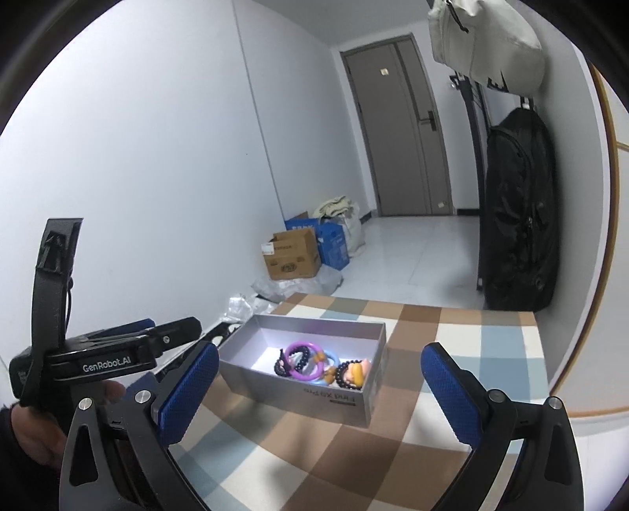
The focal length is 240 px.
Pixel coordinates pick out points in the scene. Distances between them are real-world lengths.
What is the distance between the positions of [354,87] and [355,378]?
2.761 metres

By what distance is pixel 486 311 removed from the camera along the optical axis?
0.972 feet

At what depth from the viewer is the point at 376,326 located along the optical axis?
10.02 inches

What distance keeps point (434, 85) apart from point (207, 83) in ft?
6.523

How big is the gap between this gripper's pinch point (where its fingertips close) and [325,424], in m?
0.142

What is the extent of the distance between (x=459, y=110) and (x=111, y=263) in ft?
8.968

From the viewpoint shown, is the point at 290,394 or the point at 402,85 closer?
the point at 290,394

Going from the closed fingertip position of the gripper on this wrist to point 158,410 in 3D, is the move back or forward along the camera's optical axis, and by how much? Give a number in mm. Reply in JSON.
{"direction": "back", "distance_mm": 76}

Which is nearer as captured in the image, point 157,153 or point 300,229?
point 157,153

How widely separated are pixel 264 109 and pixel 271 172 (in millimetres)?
440

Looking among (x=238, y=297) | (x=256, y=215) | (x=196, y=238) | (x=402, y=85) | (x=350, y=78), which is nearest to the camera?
(x=196, y=238)

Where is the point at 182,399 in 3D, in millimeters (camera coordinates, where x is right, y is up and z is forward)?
(-47, -43, 65)

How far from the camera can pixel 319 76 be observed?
169.1 cm

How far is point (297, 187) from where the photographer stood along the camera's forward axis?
62.05 inches

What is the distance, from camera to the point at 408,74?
166.6 centimetres

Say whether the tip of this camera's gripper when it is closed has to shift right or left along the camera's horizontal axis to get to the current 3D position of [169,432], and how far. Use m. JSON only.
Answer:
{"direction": "left", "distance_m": 0.049}

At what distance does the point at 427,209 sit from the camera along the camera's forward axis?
2.286 metres

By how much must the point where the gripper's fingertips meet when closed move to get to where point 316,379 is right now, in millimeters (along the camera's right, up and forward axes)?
(-6, -86, 133)

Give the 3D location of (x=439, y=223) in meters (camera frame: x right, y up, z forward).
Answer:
(1.102, 0.468, 2.031)

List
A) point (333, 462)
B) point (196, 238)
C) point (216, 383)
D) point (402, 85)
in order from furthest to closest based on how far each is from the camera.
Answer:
point (402, 85) → point (196, 238) → point (216, 383) → point (333, 462)

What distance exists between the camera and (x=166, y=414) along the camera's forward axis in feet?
0.178

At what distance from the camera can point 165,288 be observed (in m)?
0.893

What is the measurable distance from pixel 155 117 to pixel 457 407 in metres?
1.246

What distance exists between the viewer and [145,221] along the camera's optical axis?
79.1 centimetres

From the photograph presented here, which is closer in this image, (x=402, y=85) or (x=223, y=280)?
(x=223, y=280)

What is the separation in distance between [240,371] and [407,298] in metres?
1.011

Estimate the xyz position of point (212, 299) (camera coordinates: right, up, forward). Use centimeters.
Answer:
(-52.7, -12.6, 109.8)
